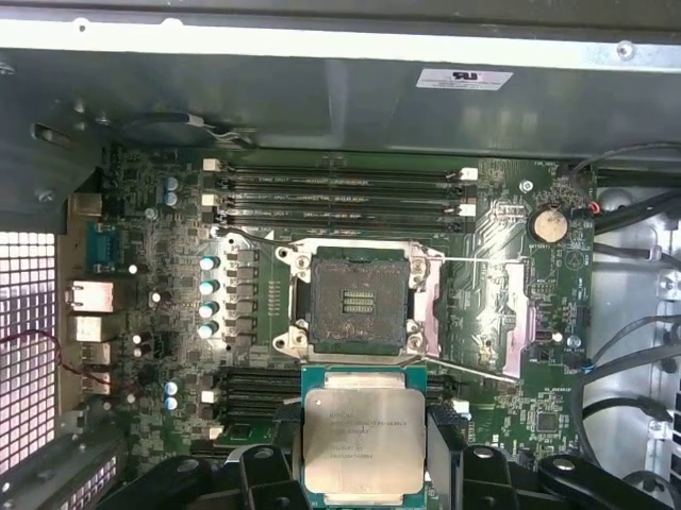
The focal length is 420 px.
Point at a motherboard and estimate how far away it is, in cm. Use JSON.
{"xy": [501, 249], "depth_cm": 25.9}
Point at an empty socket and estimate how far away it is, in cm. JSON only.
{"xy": [355, 302], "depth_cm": 25.8}
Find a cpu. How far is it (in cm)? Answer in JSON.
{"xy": [364, 436], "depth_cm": 14.4}
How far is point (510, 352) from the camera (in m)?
0.26
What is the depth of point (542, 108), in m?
0.17
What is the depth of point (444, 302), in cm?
26.1
